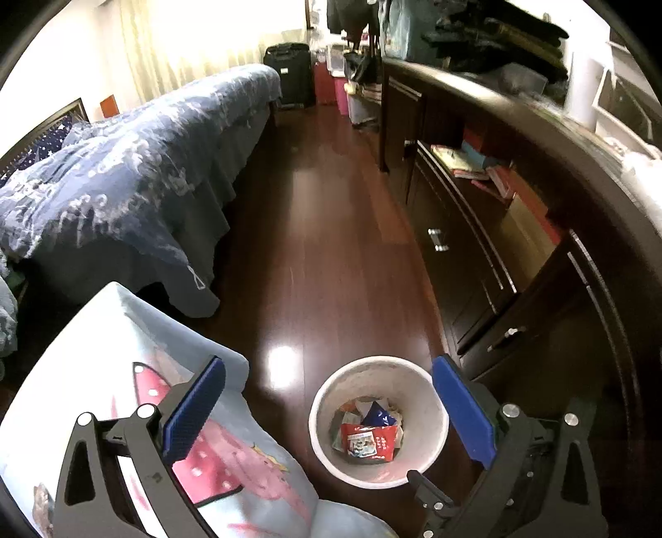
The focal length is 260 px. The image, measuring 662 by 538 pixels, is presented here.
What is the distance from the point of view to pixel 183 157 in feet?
1.48

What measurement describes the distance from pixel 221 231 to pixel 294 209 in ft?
1.33

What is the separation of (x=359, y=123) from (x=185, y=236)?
1669 mm

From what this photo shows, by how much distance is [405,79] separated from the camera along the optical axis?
63.7 cm

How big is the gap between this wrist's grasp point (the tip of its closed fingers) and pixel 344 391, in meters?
0.38

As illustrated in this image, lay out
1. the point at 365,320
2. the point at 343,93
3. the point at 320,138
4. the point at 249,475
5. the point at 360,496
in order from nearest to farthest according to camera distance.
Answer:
the point at 249,475 → the point at 360,496 → the point at 365,320 → the point at 320,138 → the point at 343,93

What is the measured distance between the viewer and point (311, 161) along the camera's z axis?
52.18 inches

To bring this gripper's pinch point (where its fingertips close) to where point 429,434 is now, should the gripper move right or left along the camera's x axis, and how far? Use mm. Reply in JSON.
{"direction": "right", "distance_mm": 183}

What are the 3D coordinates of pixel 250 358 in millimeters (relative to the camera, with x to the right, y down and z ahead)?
(-214, 210, 670)

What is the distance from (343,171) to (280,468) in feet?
4.20

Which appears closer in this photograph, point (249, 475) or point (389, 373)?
point (249, 475)

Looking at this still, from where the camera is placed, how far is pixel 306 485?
278 mm

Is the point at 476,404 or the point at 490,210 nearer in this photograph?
the point at 476,404

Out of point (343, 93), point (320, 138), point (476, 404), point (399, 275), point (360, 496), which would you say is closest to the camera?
point (476, 404)

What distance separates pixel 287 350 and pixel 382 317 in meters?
0.29

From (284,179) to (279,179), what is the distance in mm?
24

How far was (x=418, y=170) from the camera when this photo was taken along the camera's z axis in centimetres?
71.5

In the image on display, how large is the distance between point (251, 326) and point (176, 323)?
0.41 m

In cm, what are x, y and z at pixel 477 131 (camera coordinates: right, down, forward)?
(42.0, -42.2, 51.9)

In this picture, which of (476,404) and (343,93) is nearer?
(476,404)

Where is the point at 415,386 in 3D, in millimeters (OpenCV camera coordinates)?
(161, 187, 413)

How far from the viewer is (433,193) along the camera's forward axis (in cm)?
64.1

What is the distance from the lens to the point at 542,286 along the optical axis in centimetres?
27.0

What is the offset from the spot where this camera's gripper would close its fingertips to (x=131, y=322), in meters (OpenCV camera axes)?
(-0.189, 0.003, 0.060)

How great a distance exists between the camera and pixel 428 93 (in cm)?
53.2

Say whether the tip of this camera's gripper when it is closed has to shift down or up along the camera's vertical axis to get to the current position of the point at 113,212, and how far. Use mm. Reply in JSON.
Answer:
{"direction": "up", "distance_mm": 153}

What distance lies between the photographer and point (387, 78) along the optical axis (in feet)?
2.62
